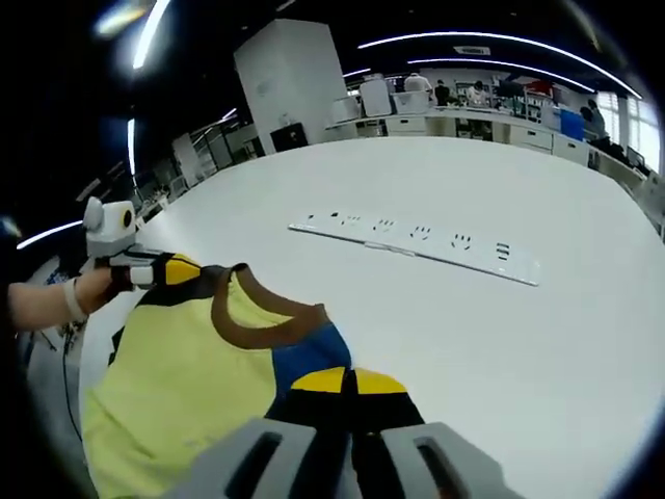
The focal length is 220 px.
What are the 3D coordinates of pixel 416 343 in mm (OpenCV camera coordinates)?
(44, 49, 127)

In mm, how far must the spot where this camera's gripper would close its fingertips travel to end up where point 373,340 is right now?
13

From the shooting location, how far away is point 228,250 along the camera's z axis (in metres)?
0.29

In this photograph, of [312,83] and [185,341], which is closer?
[185,341]

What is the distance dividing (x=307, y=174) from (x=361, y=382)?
492 millimetres

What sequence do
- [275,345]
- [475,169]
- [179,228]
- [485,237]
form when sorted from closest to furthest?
[275,345] < [485,237] < [475,169] < [179,228]

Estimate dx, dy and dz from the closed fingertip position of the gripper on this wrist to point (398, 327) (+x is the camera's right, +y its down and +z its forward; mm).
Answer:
(24, -14, 11)

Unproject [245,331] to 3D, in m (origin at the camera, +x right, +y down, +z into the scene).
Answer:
(-0.081, 0.052, 0.159)

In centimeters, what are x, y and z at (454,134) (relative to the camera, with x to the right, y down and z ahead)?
(207.7, -251.4, 324.8)

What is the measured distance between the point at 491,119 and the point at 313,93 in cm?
202.4

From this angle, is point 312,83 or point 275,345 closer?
point 275,345

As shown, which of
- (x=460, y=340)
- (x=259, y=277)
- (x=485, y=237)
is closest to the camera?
(x=460, y=340)

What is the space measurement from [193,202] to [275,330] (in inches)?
34.80

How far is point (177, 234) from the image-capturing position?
0.45 m

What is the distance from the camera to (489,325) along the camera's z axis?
0.12m

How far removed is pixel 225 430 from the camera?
92 mm

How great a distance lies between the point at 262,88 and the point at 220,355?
3.15m

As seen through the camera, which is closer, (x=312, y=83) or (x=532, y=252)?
(x=532, y=252)

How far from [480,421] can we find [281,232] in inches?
11.32

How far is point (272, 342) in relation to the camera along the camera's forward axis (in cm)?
14.5

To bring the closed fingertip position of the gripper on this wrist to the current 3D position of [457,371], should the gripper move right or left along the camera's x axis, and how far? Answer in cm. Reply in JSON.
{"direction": "right", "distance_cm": 5.4}

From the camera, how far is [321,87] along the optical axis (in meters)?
2.09

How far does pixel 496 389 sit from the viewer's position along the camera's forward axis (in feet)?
0.29

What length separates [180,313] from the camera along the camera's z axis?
0.20 meters

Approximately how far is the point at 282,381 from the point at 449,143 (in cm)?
65.8

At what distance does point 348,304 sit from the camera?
6.50 inches

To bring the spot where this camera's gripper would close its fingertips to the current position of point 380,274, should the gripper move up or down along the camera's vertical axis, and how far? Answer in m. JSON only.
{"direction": "up", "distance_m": 0.048}
